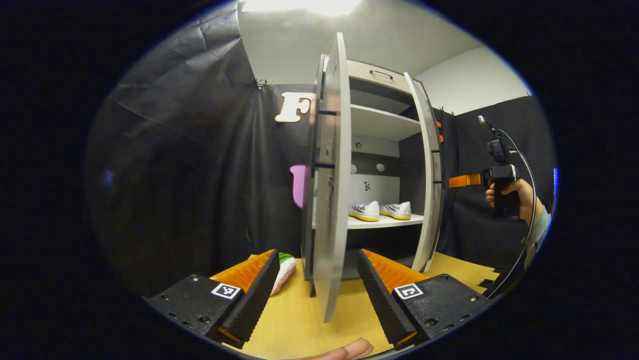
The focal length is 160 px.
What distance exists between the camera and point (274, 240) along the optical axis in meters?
0.93

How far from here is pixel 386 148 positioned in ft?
2.47

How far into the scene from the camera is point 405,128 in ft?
1.96

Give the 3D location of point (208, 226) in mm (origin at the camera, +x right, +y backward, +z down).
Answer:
(-457, -523, 208)

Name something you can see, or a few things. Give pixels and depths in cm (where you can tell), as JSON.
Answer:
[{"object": "handle", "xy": [382, 74], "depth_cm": 49.6}, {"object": "wooden floor", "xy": [299, 319]}]

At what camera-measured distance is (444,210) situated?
83.7cm

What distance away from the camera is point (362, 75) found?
48.8 cm

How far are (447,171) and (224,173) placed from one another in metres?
1.39

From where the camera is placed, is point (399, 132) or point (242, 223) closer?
point (399, 132)

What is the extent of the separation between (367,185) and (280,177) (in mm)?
500

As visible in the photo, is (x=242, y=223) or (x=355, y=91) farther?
(x=242, y=223)

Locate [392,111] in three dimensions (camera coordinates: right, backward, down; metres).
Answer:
(0.395, -0.709, -0.432)

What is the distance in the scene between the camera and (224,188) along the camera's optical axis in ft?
2.37

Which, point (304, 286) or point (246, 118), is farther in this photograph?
point (246, 118)

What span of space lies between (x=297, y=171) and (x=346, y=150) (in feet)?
2.36

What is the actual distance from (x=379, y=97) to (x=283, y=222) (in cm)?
93.6

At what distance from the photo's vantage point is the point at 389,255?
1.832 feet

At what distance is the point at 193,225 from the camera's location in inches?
16.56
